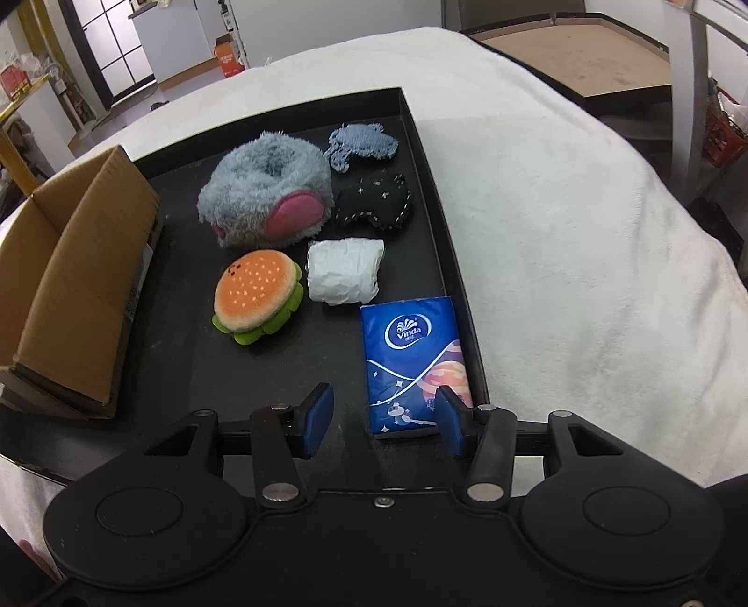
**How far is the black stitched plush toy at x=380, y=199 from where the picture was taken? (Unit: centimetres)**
22.9 centimetres, roughly.

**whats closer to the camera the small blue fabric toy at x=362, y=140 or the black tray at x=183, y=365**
The black tray, it seems.

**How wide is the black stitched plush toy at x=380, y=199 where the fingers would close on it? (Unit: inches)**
I'd put it at 2.0 inches.

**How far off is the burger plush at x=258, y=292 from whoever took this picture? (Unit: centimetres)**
About 18.2 centimetres.

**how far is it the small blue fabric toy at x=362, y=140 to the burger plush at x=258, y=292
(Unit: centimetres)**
The distance is about 16.0 centimetres.

